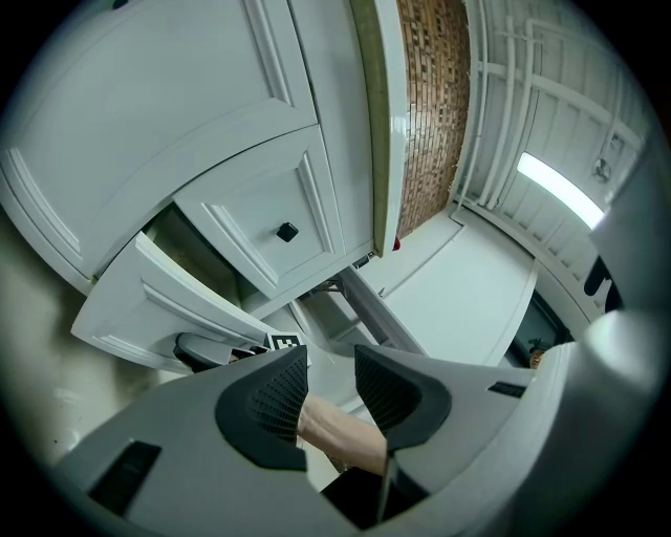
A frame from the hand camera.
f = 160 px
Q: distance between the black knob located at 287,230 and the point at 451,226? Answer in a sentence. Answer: The distance separating the black knob located at 287,230 and the point at 451,226 is roughly 2.047 metres.
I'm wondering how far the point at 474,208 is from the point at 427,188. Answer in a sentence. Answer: Measured in 3D, the distance from the point at 427,188 to the point at 474,208 is 1.019 metres.
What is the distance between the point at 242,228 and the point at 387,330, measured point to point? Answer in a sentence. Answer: The vector from the point at 242,228 to the point at 387,330 has a length of 0.676 metres.
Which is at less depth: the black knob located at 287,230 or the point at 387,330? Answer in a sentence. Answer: Between the black knob located at 287,230 and the point at 387,330, the lens is nearest to the black knob located at 287,230.
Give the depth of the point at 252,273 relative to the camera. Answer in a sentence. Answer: Seen from the camera, the point at 252,273 lies at a depth of 0.276 metres.
